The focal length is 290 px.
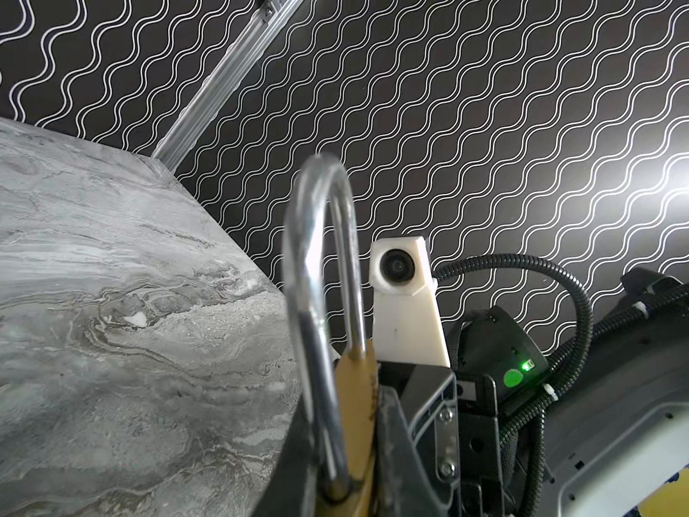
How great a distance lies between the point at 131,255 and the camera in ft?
1.185

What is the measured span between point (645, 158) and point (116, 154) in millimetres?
921

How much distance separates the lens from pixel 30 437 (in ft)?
0.630

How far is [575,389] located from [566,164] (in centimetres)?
44.1

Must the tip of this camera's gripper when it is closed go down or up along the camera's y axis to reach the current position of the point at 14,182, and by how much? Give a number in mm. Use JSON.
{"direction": "up", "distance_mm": 120}

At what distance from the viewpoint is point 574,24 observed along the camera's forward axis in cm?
48.2

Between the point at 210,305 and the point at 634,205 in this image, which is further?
the point at 634,205

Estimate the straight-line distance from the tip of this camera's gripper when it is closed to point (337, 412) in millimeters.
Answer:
37

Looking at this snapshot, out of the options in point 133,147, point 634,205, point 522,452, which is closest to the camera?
point 522,452

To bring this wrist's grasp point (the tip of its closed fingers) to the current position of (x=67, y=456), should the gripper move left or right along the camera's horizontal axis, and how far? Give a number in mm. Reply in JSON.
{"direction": "left", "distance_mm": 181}

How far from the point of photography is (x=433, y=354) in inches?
7.12

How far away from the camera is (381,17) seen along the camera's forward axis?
55.2 centimetres

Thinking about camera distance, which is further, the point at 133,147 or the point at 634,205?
the point at 133,147

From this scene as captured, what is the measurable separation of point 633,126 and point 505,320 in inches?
21.05

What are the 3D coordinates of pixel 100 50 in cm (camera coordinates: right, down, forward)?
(-36.4, -29.0, 42.2)

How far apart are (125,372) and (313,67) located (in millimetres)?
584

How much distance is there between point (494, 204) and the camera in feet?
1.790

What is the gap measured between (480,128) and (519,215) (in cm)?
17.3

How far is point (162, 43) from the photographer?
48.1 cm

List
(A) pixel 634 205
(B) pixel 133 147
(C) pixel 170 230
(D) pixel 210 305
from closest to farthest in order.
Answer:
(D) pixel 210 305
(C) pixel 170 230
(A) pixel 634 205
(B) pixel 133 147

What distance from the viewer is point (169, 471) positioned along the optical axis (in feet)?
0.773

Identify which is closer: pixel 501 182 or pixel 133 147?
pixel 501 182

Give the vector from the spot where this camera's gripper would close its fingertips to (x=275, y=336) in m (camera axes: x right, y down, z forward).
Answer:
(-0.111, 0.069, 0.372)

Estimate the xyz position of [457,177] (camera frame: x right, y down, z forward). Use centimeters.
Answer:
(22.0, -14.9, 55.2)

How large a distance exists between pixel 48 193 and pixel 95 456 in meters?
0.285

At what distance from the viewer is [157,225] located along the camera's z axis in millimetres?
442

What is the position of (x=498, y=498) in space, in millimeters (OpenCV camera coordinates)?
(78, 113, 151)
